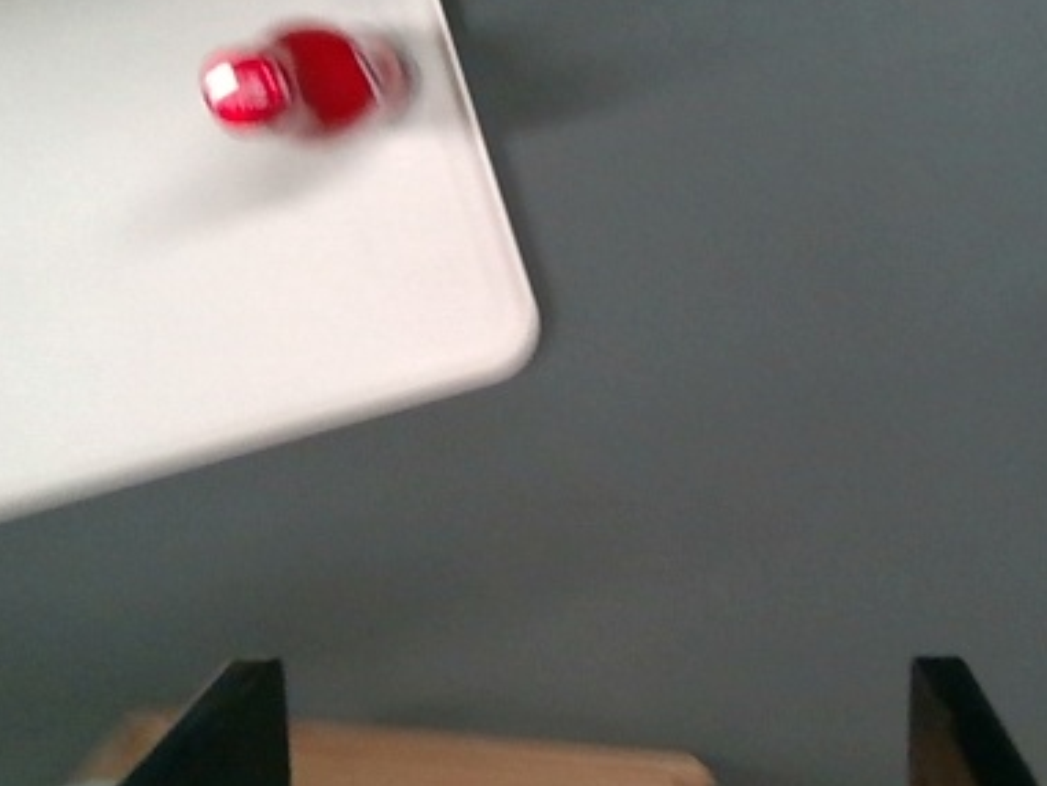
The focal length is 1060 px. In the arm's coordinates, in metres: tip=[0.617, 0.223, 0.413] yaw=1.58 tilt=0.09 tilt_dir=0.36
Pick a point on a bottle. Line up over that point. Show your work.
Bottle: pixel (306, 83)
Where the gripper would land: (613, 248)
Error right in the image ≈ -0.108 m
Error up in the image ≈ 0.088 m
Image right, in the arm's axes = (cos(yaw), sin(yaw)) = (cos(1.58), sin(1.58)) = (-0.009, 1.000)
Image up, in the arm's axes = (-sin(yaw), cos(yaw)) = (-1.000, -0.009)
Move = error right × image right + error up × image up = -0.108 × (-0.009, 1.000) + 0.088 × (-1.000, -0.009) = (-0.087, -0.109) m
New position = tip + move = (0.617, 0.223) + (-0.087, -0.109) = (0.530, 0.114) m
Length of the move = √((-0.087)² + (-0.109)²) = 0.139 m
Lined up before the move (within 0.02 m)? 0.139 ≥ 0.02, so no
